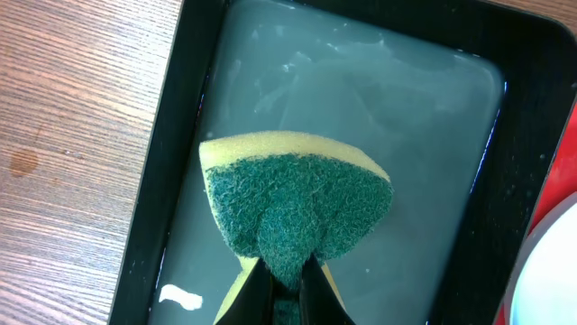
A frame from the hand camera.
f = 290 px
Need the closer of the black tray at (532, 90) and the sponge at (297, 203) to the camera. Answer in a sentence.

The sponge is in front.

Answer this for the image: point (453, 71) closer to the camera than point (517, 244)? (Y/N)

N

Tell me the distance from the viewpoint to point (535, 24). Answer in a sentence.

The depth is 134 millimeters.

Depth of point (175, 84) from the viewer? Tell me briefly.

142 millimeters, roughly.

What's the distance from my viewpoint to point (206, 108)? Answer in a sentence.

It's 175 millimeters away.

